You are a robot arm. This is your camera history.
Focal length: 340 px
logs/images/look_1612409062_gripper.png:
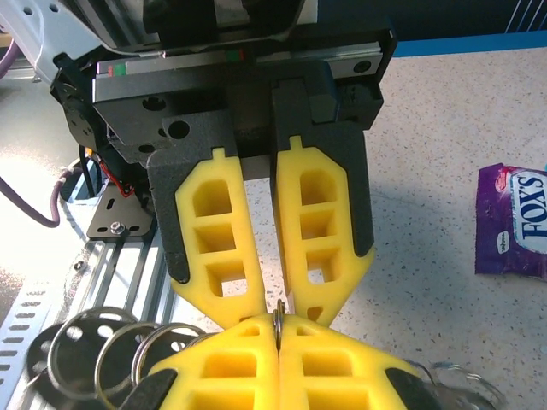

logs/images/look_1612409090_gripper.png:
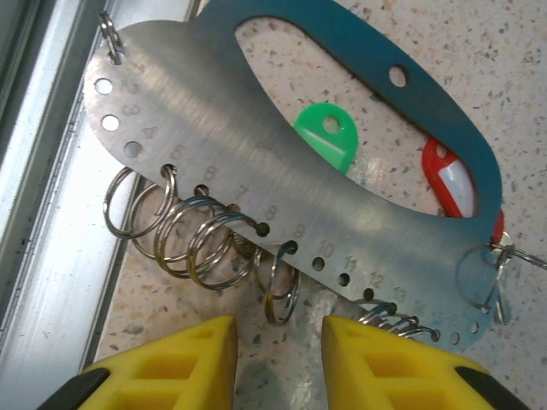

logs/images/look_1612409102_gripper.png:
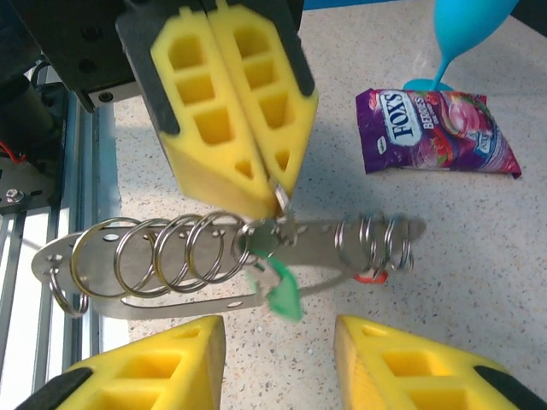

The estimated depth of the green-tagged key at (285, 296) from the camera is 11.9 cm.
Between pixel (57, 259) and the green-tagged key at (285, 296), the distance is 7.4 cm.
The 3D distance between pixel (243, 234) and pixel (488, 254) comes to 28.8 cm.
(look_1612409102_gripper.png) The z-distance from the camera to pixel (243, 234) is 10.8 cm.
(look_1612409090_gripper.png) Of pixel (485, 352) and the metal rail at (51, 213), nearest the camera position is the metal rail at (51, 213).
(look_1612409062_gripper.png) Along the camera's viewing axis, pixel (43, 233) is 36.3 cm out.
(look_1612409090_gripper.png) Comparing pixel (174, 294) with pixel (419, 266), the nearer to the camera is pixel (174, 294).
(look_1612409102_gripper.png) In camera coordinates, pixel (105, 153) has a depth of 37.6 cm.
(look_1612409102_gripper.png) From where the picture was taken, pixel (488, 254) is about 30.5 cm away.
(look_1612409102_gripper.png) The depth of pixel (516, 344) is 25.7 cm.
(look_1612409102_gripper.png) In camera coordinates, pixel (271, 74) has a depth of 10.5 cm.
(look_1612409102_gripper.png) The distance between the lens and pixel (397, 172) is 36.2 cm.
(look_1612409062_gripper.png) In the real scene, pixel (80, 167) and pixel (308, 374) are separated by 45.4 cm, point to point.
